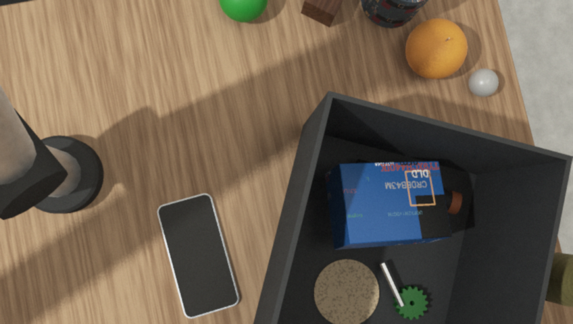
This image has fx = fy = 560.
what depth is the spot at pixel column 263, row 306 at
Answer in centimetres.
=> 66.1 cm
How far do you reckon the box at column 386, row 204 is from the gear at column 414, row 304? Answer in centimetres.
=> 17.8 cm
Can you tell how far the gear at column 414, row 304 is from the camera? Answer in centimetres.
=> 74.3 cm
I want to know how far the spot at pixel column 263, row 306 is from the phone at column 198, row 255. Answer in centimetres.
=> 12.5 cm
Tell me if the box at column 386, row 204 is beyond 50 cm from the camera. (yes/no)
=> yes
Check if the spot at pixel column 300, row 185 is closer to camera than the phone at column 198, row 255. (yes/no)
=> yes
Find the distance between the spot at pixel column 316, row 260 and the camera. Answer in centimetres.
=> 75.4 cm
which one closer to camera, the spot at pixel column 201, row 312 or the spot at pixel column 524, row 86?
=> the spot at pixel column 201, row 312
